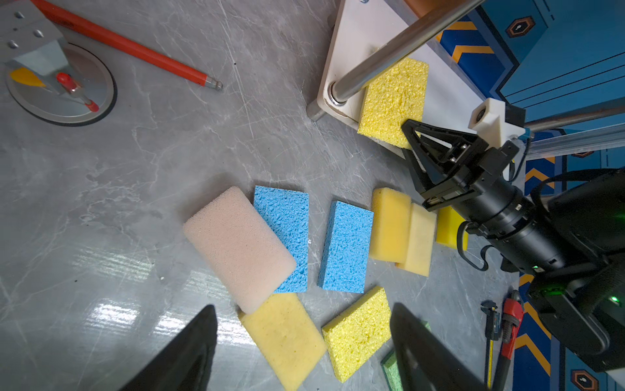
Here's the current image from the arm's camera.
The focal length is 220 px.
Is the blue sponge at (350, 222) to the right of the tool center point of the end effector?
[a] Yes
[b] No
Answer:
a
Choose right or left: where is the whitish-pink sponge at (229, 232) relative to the blue sponge at (350, 222) in the photo?
[a] right
[b] left
Answer:
b
In relation to the whitish-pink sponge at (229, 232), is the small yellow sponge at (356, 333) right or left in the image?
[a] right
[b] left
Answer:
a
Compared with the blue sponge at (350, 222), is the whitish-pink sponge at (229, 232) closer to the camera or farther from it?
[a] farther
[b] closer
Answer:
b
Which vertical direction in the frame moves the gripper away from the small yellow sponge at (356, 333)?
[a] up
[b] down
Answer:
a
